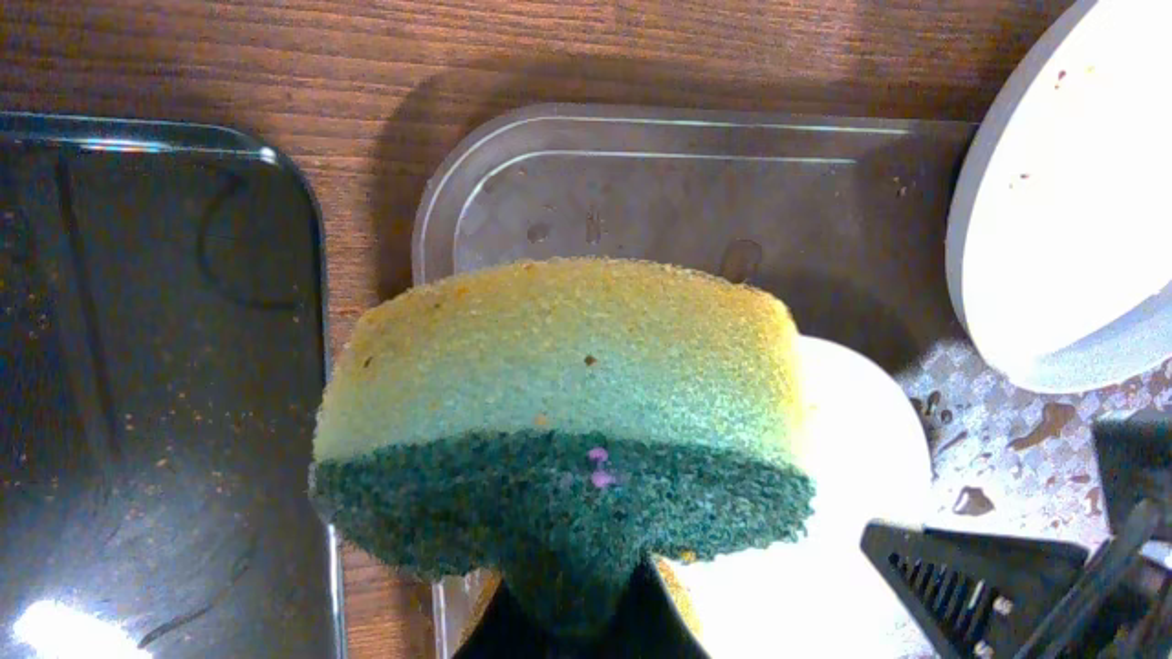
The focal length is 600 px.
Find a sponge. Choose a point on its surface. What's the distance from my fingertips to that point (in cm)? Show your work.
Where the fingertips would meet: at (584, 541), depth ≈ 9.5 cm
Sponge: at (559, 436), depth ≈ 6.1 cm
Forward = object depth − fingertip depth = 6.1 − 9.5 = -3.4 cm
Right of the fingertips ≈ -0.2 cm
Down from the fingertips ≈ -2.3 cm
Total distance = √(forward² + right² + down²) = √((-3.4)² + (-0.2)² + (-2.3)²) = 4.1 cm
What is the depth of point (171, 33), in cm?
17.0
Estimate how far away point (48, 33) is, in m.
0.163
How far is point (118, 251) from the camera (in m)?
0.180
